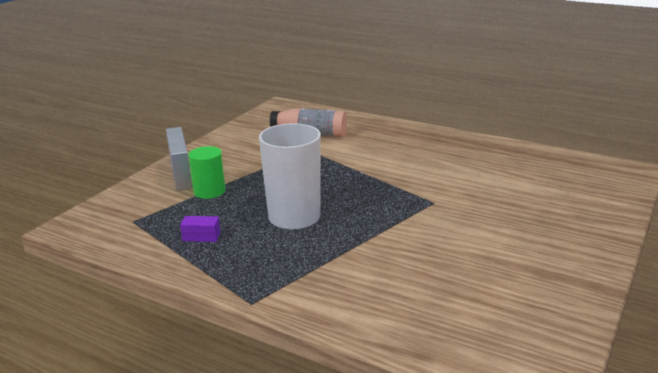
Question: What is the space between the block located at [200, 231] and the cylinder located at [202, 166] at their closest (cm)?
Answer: 9 centimetres

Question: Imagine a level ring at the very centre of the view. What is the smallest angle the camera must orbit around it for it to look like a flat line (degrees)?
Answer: 27°

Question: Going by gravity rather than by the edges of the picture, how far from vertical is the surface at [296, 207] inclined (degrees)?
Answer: 2°

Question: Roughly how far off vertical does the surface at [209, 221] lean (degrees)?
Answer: 89°

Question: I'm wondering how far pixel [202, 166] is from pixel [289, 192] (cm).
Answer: 16 centimetres

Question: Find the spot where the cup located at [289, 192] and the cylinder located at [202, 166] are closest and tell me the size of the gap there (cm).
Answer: 9 centimetres

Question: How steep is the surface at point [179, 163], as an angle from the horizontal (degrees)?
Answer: 90°

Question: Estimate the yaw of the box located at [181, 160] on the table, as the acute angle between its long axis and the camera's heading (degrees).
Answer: 15°

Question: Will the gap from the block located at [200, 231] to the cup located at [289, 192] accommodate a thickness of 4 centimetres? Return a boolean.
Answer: True

